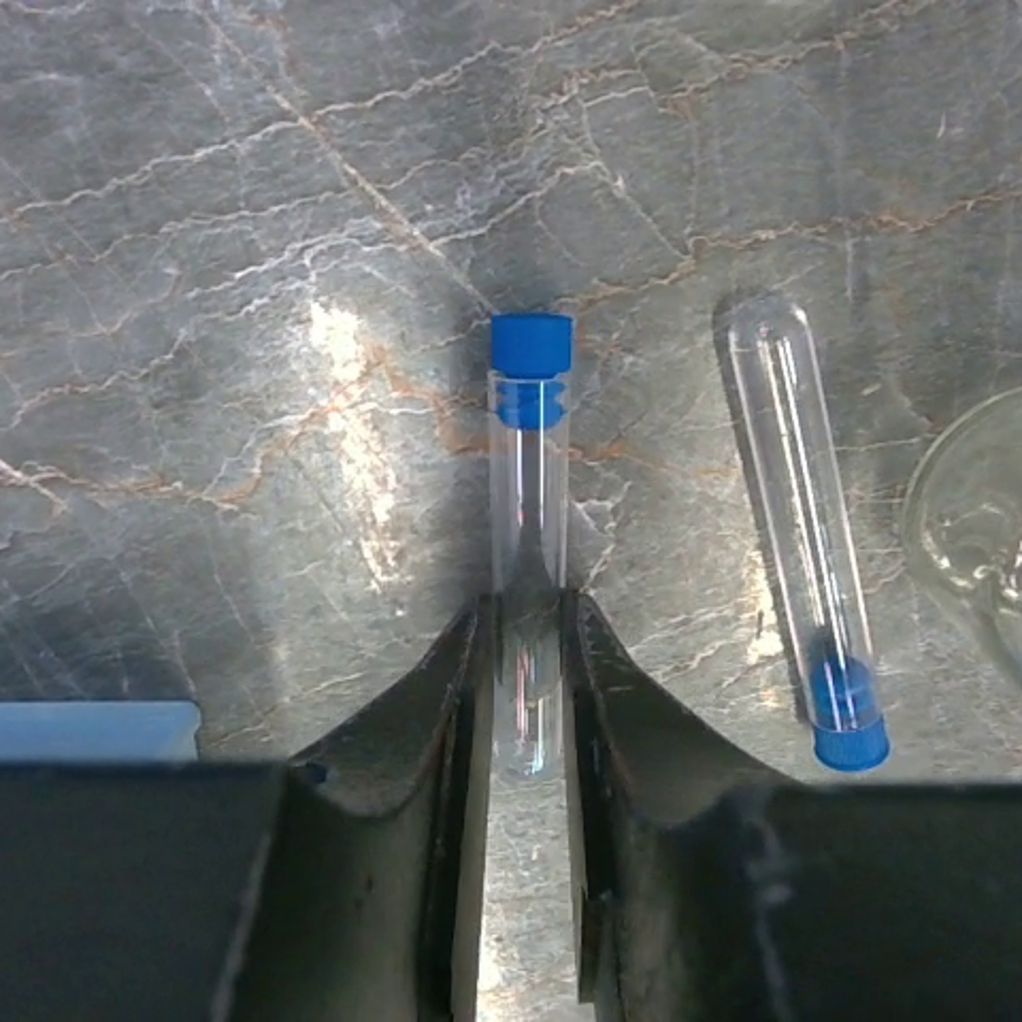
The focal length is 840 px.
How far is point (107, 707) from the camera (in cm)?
15.7
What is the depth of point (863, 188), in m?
0.128
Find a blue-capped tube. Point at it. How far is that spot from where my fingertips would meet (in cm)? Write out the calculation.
Where the fingertips would meet: pixel (528, 618), depth ≈ 14.9 cm
Blue-capped tube: pixel (533, 341), depth ≈ 12.7 cm
Ahead = object depth - fingertip depth = 12.7 - 14.9 = -2.2 cm
Right of the fingertips ≈ 0.1 cm
Down from the fingertips ≈ -4.5 cm
Straight-line distance = √(ahead² + right² + down²) = √((-2.2)² + 0.1² + (-4.5)²) = 5.0 cm
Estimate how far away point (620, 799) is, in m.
0.066
